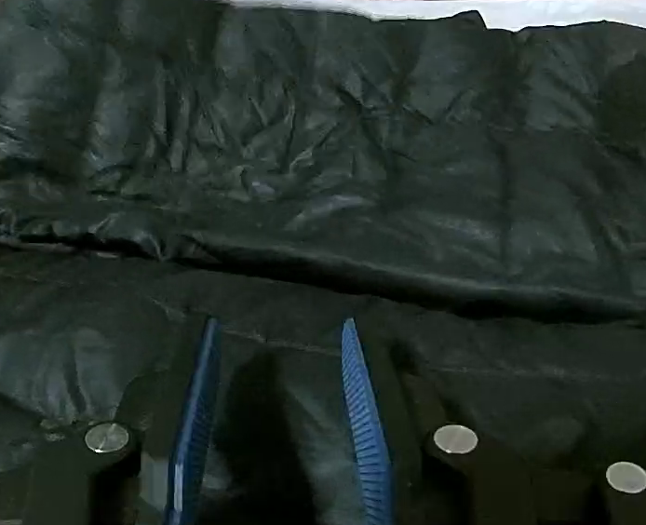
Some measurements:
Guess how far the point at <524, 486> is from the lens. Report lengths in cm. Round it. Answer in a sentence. From where the picture was taken, the point at <524, 486> is about 7 cm away.
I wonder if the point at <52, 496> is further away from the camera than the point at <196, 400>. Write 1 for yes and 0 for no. 0
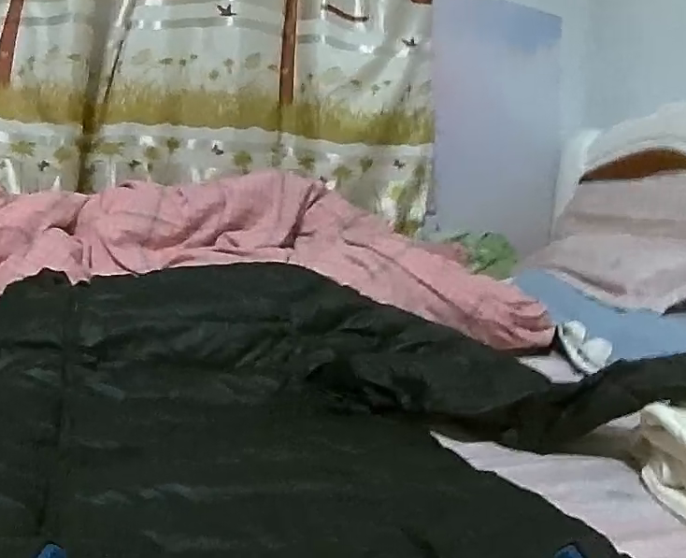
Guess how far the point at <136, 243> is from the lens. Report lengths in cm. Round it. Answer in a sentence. From where the picture was taken, the point at <136, 243> is about 81 cm away.
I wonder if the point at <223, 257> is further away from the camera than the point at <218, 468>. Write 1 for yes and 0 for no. 1
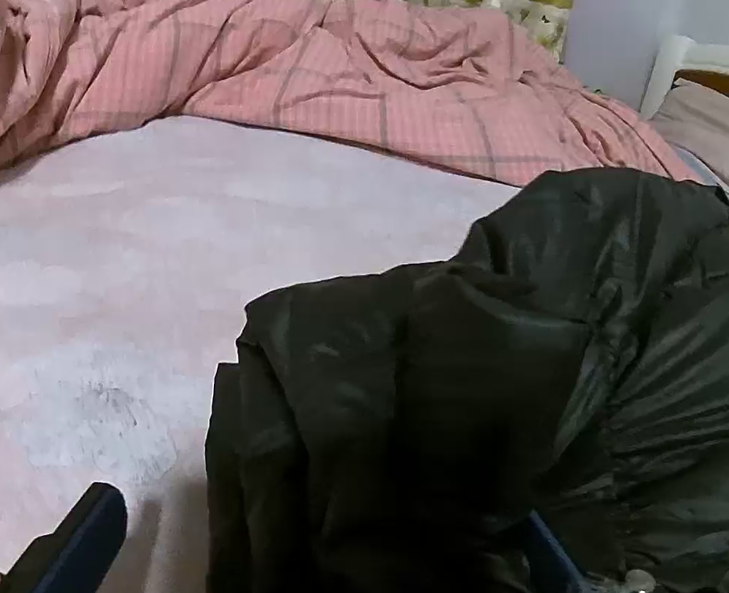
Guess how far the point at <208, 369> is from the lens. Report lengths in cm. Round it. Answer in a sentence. From where the picture was taken, the point at <208, 369> is about 19 cm away.
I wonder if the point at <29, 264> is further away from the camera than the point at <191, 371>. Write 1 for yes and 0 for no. 1
